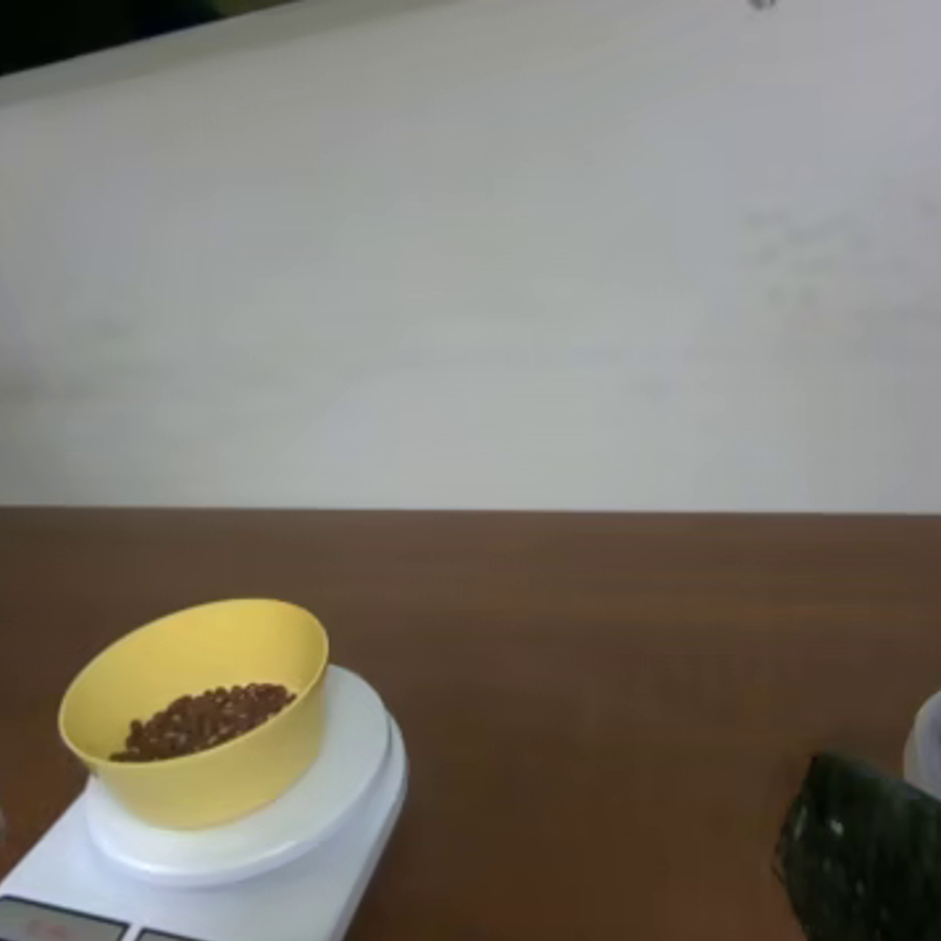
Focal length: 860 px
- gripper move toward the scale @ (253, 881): Left by 5.8 centimetres, down by 21.9 centimetres, forward by 16.9 centimetres.
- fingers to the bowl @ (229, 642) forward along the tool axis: 28.3 centimetres.
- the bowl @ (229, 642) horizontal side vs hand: Left.
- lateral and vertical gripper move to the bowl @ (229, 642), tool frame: Left by 8.5 centimetres, down by 18.6 centimetres.
